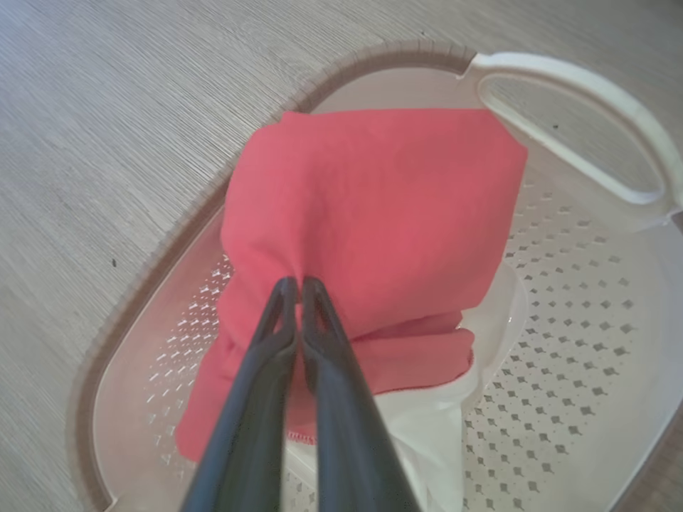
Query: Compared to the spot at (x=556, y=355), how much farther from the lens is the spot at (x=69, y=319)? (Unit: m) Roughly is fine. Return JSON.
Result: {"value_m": 0.07}
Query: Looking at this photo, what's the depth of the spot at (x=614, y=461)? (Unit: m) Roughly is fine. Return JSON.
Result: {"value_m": 0.17}
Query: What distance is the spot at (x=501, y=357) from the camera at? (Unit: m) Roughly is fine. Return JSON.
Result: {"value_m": 0.29}
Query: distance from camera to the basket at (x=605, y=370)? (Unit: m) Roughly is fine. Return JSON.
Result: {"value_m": 0.21}
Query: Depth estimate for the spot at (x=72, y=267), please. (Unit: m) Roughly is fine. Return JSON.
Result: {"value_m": 0.33}
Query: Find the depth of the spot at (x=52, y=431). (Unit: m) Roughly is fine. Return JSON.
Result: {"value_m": 0.31}
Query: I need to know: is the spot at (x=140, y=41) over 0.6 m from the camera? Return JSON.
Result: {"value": false}
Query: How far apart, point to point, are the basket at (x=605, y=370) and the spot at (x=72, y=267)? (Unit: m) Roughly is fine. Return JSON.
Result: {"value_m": 0.44}
